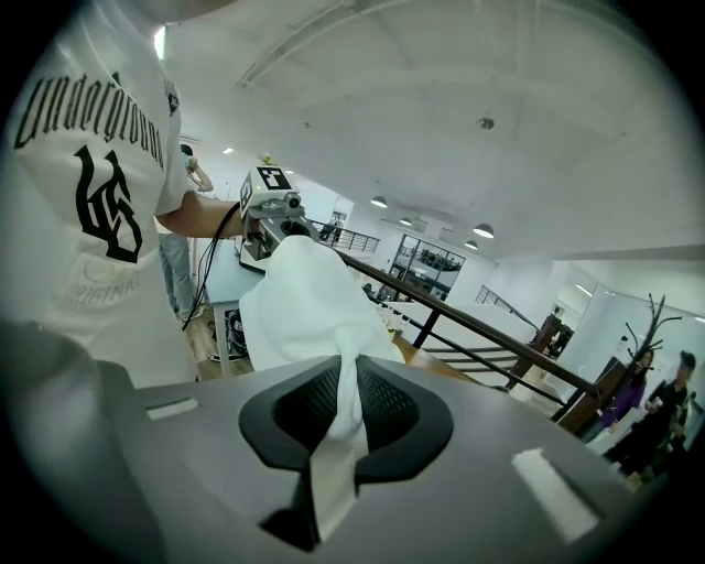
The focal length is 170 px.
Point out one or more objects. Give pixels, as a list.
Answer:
- garment [303,297]

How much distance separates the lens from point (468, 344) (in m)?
2.04

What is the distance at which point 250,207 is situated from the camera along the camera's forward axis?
224 mm

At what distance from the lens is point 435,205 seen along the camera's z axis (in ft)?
16.49

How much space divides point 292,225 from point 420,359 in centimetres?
102.6

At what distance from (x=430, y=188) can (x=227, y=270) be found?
5.20 m

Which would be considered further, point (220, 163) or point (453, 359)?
point (220, 163)

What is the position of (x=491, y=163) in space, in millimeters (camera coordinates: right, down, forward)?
(2763, -2236, 2342)

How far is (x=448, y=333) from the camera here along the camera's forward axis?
2143 millimetres

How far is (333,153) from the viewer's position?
413.2cm

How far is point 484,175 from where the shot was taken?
9.142 feet

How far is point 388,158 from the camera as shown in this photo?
3.70 meters

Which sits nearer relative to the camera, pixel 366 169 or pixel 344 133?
pixel 344 133

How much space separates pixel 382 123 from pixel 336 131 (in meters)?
1.20

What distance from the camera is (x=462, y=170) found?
3.01 meters

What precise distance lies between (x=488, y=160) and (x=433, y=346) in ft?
11.92

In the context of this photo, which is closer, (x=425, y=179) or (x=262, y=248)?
(x=262, y=248)

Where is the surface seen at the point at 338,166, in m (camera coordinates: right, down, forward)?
(-0.439, -3.449, 4.699)
